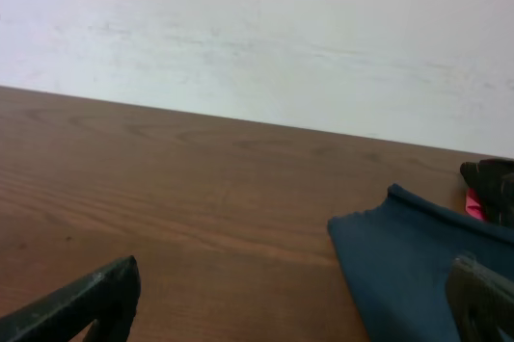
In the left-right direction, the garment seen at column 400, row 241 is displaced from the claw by 12.2 centimetres right.
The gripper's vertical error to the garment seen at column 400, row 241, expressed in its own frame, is 15.0 centimetres down.
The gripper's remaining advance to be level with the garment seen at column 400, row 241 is 21.4 centimetres.
